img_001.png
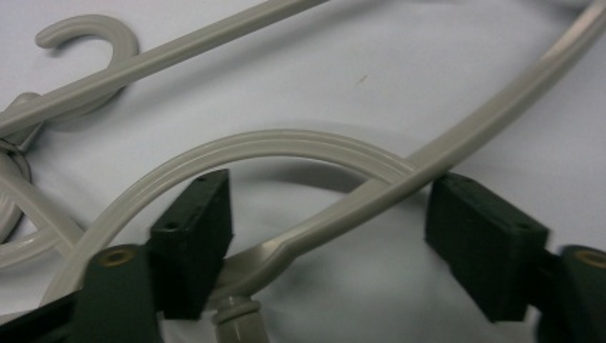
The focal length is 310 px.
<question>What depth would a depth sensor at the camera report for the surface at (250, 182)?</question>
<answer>About 11.9 centimeters.</answer>
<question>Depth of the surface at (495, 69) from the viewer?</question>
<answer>About 11.4 centimeters.</answer>
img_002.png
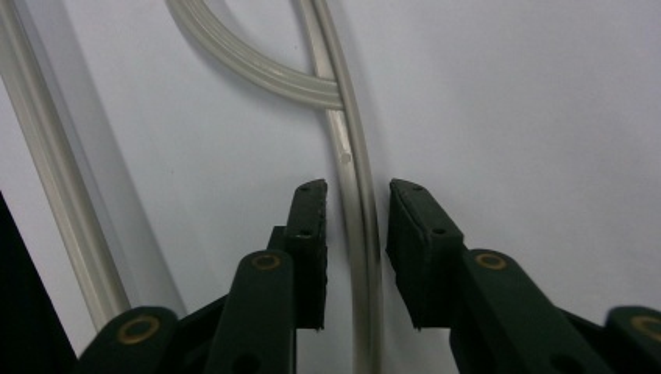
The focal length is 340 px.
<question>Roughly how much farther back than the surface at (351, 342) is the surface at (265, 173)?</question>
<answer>About 2.1 centimeters.</answer>
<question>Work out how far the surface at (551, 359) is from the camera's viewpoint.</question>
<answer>About 4.7 centimeters.</answer>
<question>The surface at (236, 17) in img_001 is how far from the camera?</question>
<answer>About 13.8 centimeters.</answer>
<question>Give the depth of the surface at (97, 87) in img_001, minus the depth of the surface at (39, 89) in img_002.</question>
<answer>4.4 centimeters.</answer>
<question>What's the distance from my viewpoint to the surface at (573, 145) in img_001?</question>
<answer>About 10.1 centimeters.</answer>
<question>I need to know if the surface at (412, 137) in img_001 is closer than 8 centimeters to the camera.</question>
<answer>No.</answer>
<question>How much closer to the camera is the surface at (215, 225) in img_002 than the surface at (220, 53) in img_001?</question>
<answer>3.1 centimeters.</answer>
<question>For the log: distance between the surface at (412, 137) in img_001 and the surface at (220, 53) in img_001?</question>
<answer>About 9.2 centimeters.</answer>
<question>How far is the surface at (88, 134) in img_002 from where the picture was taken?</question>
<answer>About 11.0 centimeters.</answer>
